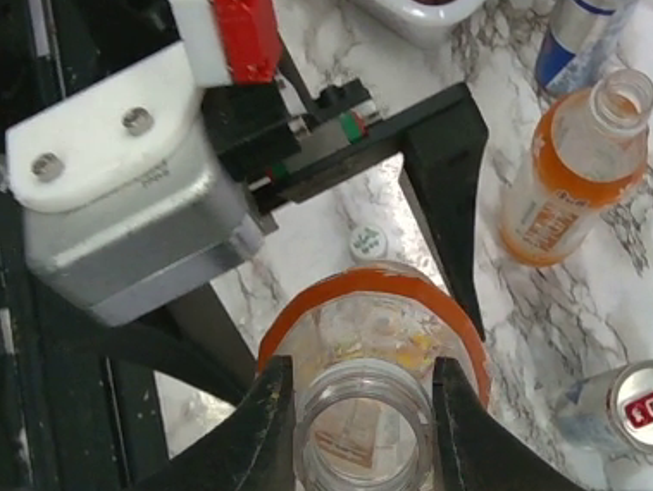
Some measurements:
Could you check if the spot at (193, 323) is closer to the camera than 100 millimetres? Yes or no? No.
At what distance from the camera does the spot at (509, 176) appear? 530 millimetres.
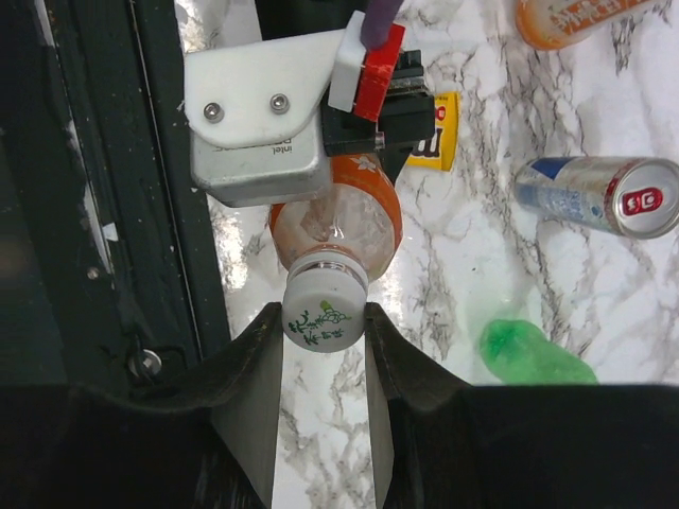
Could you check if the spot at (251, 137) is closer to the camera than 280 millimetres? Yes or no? Yes.
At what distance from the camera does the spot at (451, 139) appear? 360 millimetres.
